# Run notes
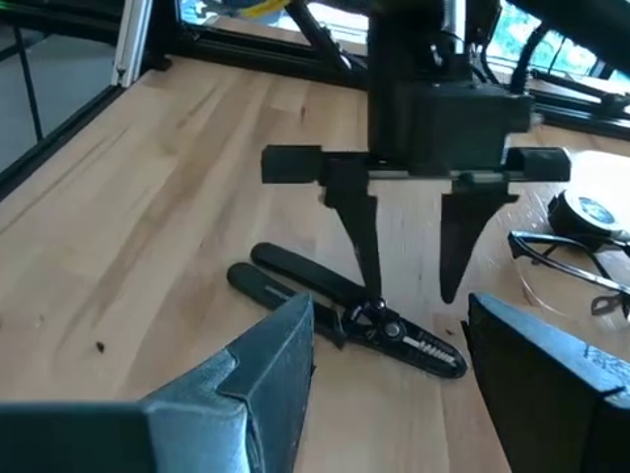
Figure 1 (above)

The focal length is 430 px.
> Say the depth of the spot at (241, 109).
About 47.6 cm.
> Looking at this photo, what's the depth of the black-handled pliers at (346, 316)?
About 26.8 cm.
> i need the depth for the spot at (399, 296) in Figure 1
About 30.0 cm.
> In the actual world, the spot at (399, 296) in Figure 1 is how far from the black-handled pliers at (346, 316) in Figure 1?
About 5.2 cm.
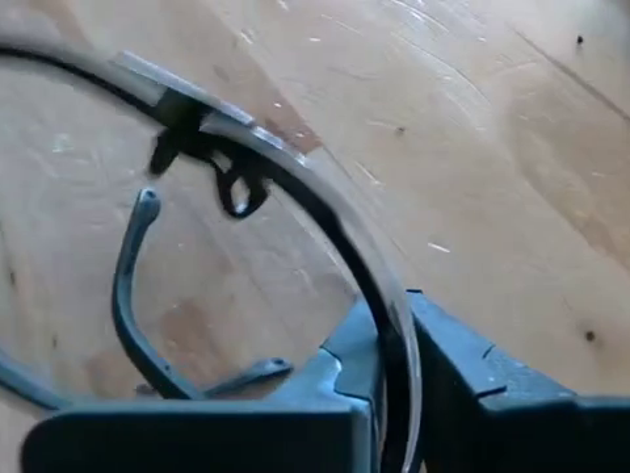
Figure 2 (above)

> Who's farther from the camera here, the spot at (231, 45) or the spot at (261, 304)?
The spot at (231, 45).
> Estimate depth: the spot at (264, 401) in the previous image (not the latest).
About 6.6 cm.
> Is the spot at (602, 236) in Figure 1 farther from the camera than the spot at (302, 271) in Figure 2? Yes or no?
Yes.
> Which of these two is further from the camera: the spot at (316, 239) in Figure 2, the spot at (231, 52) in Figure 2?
The spot at (231, 52) in Figure 2.
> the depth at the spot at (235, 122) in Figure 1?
About 45.3 cm.
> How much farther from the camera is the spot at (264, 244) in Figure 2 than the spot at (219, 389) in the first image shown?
6.1 cm.
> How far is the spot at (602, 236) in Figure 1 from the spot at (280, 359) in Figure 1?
About 36.1 cm.
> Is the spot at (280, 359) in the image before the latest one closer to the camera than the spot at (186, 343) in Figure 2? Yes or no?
Yes.
